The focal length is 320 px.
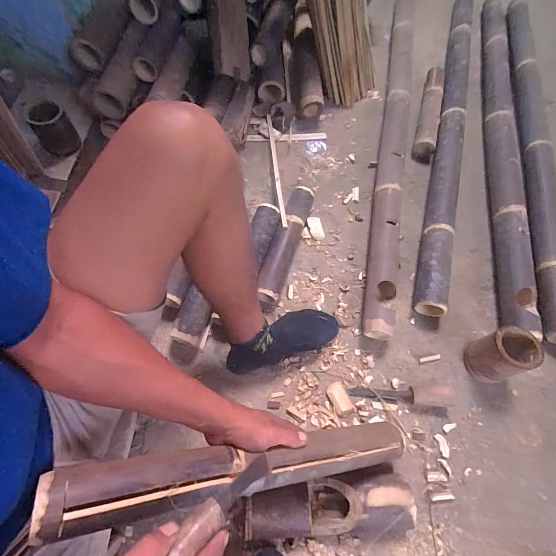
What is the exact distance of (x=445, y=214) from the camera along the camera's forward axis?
0.77 metres

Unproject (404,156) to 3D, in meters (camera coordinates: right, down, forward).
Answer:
(0.351, -0.338, 0.878)

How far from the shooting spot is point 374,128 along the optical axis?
959 mm

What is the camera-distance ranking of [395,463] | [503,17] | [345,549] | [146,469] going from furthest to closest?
1. [503,17]
2. [395,463]
3. [345,549]
4. [146,469]

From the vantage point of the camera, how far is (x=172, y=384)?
14.27 inches

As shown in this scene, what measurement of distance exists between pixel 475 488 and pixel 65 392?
0.70 meters

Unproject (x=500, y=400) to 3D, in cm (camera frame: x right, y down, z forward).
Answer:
(46.6, 25.6, 66.2)

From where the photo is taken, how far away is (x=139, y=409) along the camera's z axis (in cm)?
35.9

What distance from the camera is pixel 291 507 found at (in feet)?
1.65

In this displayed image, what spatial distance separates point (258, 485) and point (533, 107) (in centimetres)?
124.3

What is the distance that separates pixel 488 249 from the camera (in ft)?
2.71

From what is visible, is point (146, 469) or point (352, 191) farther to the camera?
point (352, 191)

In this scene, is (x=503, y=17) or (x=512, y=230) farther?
(x=503, y=17)

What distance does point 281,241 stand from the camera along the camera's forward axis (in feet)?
2.37

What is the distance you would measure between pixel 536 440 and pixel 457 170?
25.45 inches

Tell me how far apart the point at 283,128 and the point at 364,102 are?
0.29m

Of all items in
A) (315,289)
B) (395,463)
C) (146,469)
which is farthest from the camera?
(315,289)

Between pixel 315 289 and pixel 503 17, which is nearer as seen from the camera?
pixel 315 289

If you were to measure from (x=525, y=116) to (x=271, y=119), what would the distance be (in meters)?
0.79

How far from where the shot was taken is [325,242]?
793 mm

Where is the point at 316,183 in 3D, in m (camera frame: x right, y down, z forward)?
(0.108, -0.262, 0.877)

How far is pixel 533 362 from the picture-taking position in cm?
57.4

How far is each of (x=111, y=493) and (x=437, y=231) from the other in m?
0.77
